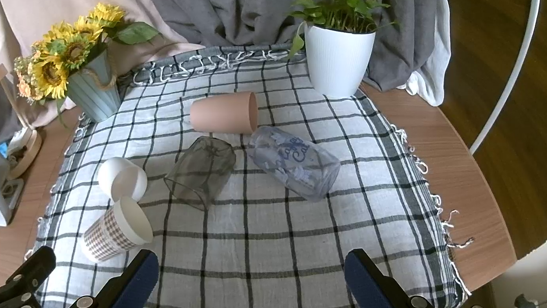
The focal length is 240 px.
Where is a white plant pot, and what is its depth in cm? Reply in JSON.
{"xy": [338, 60], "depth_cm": 38.4}
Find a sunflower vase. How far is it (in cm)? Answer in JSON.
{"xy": [93, 86], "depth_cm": 42.9}
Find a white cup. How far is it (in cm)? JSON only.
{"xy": [122, 177], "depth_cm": 32.1}
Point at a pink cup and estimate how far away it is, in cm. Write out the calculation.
Position in the image: (224, 117)
Endpoints: (224, 94), (224, 133)
Size in pixels = 133 - 94 = 39 px
Actual size ≈ 6.6 cm
Depth = focal length × actual size / size in pixels = 240 × 6.6 / 39 = 40.6 cm
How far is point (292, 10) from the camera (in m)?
0.454
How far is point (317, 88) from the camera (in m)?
0.476
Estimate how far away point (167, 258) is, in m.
0.304
